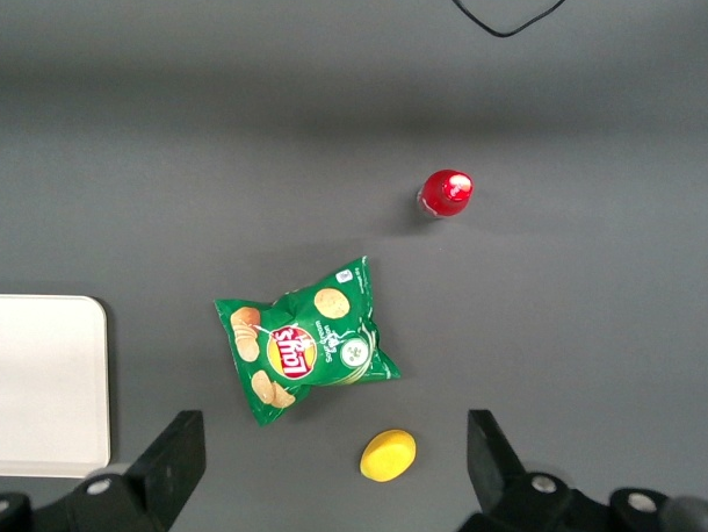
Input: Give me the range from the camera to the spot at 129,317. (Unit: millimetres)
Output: 613
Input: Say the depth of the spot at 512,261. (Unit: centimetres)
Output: 60.3
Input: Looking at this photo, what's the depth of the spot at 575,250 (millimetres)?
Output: 601
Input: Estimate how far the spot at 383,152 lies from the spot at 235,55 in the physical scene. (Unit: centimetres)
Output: 22.3
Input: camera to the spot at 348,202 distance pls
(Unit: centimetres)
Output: 59.9
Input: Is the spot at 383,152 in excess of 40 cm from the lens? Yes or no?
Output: Yes.
